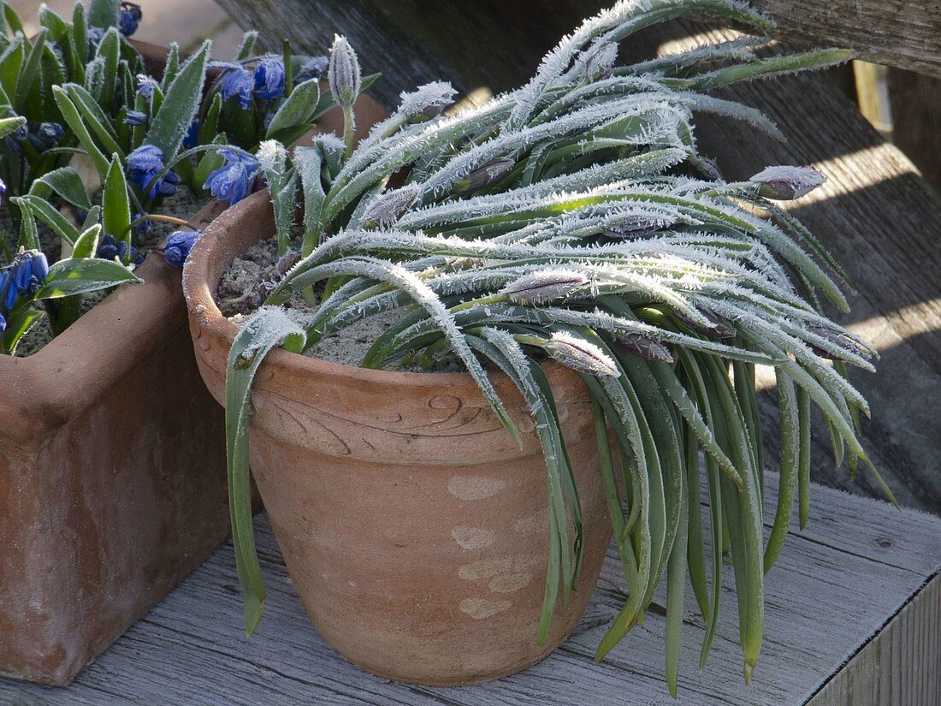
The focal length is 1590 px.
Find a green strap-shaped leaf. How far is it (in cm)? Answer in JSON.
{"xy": [237, 441], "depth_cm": 61.1}
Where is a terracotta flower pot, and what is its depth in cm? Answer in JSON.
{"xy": [402, 495], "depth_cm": 63.1}
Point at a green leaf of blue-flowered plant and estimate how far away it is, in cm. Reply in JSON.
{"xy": [179, 105], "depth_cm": 79.9}
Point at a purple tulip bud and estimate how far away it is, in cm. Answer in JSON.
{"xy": [544, 286], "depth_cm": 59.2}
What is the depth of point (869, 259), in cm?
94.2
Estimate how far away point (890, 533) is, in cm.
79.8
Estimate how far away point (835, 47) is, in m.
0.74
